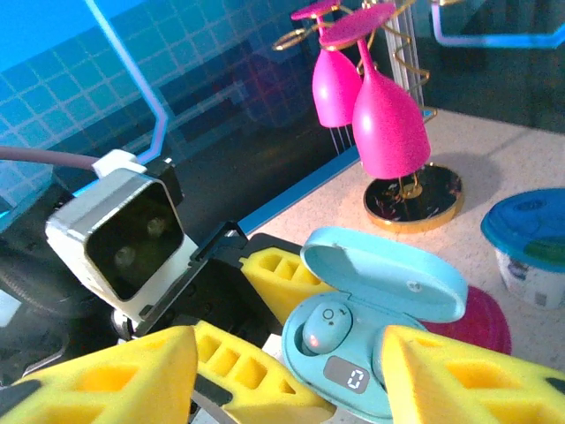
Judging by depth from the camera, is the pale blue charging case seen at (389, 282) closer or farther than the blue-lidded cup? Closer.
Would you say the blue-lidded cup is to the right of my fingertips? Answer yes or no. Yes.
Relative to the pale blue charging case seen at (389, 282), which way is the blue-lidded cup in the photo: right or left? Right.
